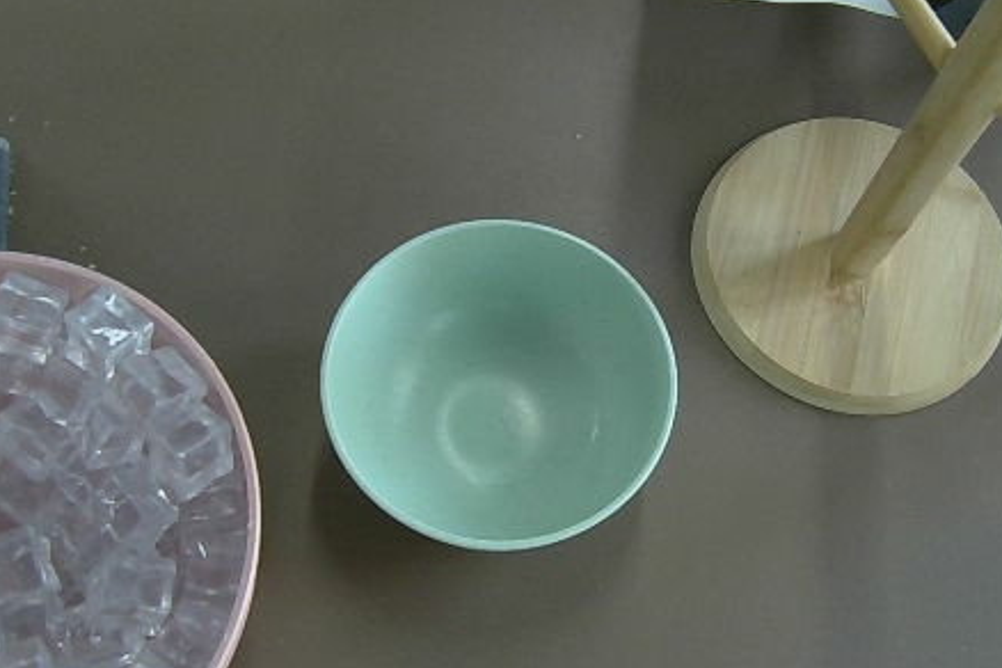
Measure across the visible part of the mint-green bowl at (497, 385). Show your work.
True span ≈ 13.5 cm
Edge pixels: (319, 386), (678, 386)
Span in the image = 678 - 319 = 359 px
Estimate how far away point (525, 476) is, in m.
0.434
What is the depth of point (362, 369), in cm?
41.4
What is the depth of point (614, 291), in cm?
42.5
